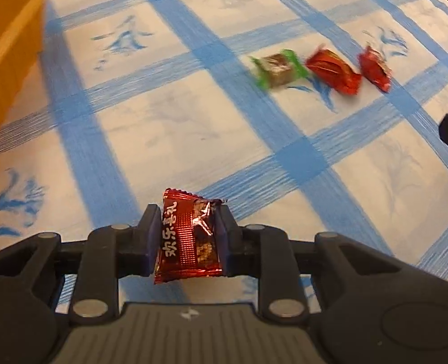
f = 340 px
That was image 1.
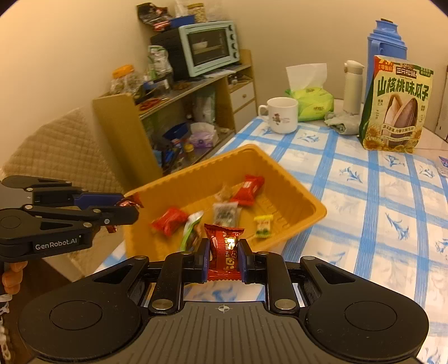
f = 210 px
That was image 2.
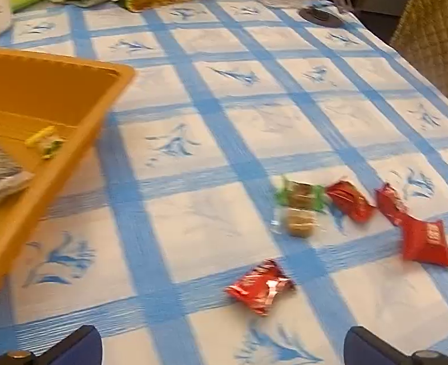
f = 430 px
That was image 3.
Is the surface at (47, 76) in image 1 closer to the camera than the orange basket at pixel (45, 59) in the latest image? yes
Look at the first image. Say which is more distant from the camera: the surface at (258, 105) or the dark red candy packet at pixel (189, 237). surface at (258, 105)
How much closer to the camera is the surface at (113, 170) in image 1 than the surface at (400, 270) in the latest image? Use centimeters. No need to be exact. 14
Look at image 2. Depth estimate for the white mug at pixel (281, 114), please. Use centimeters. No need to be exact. 49
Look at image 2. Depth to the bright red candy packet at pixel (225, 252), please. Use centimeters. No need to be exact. 13
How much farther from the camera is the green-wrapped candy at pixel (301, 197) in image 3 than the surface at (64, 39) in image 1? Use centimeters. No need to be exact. 11
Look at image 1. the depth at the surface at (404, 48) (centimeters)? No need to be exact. 28
